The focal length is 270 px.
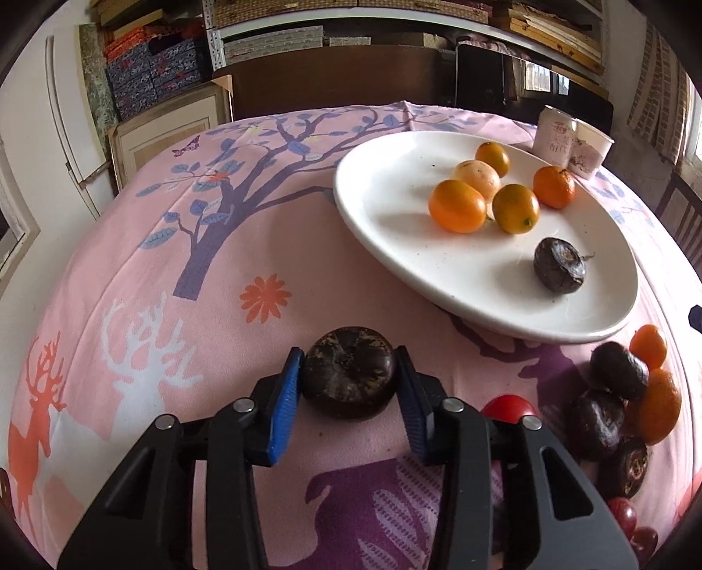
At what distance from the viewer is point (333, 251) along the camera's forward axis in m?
0.175

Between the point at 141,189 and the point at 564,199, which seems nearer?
the point at 564,199

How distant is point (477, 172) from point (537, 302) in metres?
0.109

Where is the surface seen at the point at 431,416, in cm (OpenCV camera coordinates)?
(2.6, 3.9, 7.4)

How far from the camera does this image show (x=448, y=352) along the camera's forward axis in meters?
0.127

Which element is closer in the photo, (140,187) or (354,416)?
(354,416)

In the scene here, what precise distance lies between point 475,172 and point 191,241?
0.234 m

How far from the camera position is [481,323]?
10.0cm

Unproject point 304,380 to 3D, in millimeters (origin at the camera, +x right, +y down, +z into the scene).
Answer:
(-18, 38, 106)

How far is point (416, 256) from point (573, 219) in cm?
18.5

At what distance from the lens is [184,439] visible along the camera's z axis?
2.51 inches

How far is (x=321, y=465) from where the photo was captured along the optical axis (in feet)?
0.318

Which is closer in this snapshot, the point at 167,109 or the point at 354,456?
the point at 354,456

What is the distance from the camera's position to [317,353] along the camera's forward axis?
0.359 ft

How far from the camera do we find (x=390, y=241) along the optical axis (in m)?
0.166

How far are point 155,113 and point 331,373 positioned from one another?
1.260m

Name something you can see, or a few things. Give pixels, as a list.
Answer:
- dark water chestnut [349,372]

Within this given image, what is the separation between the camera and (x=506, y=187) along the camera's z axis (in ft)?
0.530
